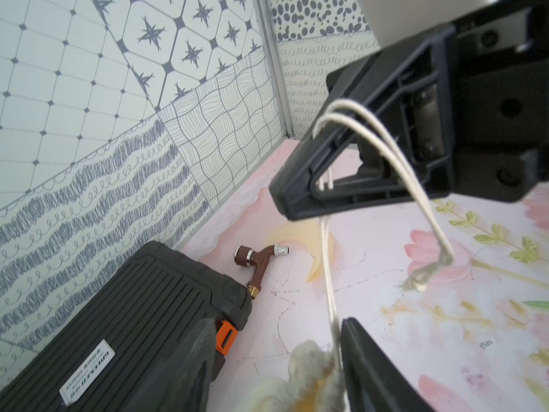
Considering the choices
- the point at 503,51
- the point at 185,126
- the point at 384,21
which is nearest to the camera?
the point at 503,51

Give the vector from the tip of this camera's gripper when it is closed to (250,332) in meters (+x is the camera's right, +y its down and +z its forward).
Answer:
(-0.041, 0.153, 0.303)

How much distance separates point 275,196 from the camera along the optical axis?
0.095 m

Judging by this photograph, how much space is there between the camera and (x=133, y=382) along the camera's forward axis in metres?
0.317

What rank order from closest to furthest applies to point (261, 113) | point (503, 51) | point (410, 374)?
point (503, 51), point (410, 374), point (261, 113)

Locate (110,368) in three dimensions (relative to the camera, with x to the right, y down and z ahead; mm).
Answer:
(-234, 217, 338)

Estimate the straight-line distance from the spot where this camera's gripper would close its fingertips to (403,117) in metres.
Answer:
0.099

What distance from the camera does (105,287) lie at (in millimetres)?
445

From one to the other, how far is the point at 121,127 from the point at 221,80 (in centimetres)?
27.2

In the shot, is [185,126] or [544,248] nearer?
[544,248]

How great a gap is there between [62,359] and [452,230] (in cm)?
68.7

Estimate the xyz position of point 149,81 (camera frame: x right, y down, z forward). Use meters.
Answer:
(-0.249, -0.233, 0.459)

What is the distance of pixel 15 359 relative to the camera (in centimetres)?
40.7

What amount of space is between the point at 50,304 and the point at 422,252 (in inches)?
26.59

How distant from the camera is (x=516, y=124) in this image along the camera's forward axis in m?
0.083

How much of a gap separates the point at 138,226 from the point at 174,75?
0.317 meters

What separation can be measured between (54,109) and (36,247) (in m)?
0.213

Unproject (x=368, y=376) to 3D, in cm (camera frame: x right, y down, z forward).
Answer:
(2.8, 4.8, 7.0)

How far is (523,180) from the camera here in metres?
0.084

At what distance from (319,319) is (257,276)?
0.433ft

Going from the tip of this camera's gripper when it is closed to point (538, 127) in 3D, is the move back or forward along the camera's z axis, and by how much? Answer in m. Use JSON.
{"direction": "back", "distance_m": 0.017}

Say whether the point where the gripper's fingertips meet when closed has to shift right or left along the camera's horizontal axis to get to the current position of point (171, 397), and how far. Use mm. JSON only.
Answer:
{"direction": "left", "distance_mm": 29}

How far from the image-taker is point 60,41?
34.9 centimetres

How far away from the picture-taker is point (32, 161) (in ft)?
1.174

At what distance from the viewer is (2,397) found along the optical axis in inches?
13.86

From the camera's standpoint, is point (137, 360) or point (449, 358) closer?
point (449, 358)

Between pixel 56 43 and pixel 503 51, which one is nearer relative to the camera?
pixel 503 51
